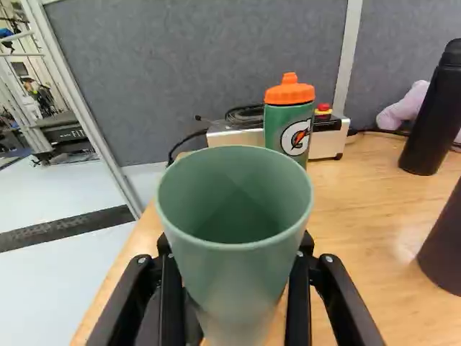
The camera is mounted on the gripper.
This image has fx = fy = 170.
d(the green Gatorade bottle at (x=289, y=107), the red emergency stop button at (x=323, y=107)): 30 centimeters
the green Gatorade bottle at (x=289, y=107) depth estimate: 23 centimeters
